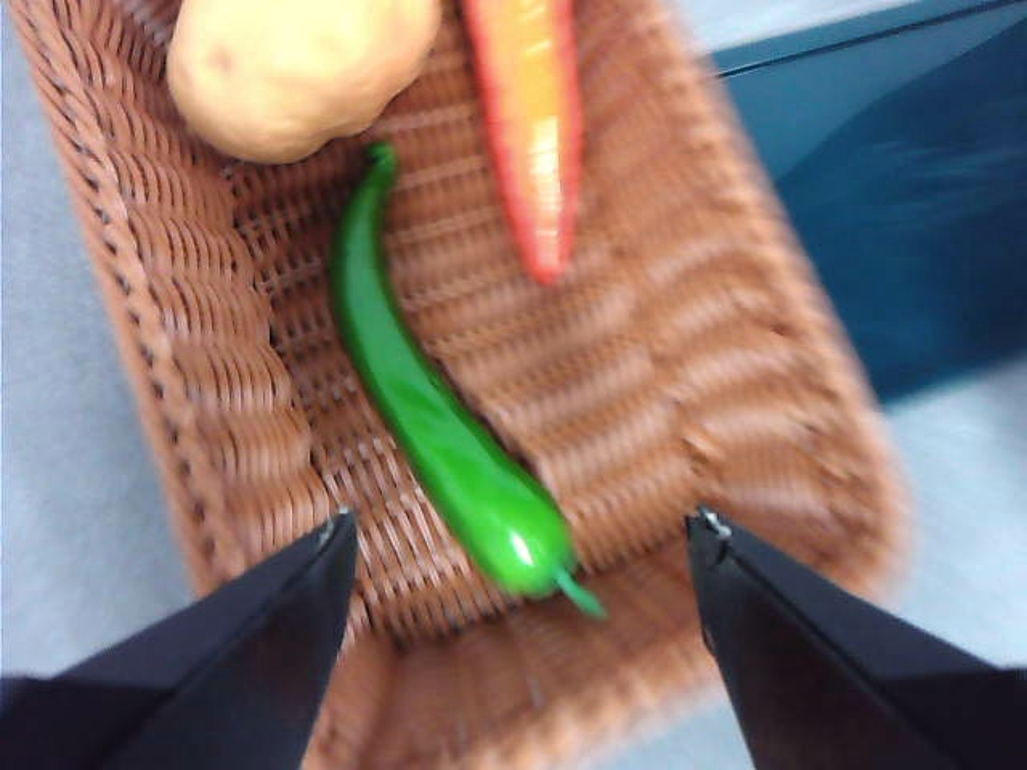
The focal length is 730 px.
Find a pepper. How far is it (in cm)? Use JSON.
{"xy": [504, 517], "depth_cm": 22.2}
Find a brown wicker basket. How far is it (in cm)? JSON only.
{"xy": [682, 372], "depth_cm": 26.8}
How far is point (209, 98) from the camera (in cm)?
23.2
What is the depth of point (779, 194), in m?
0.307
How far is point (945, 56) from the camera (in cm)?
33.8
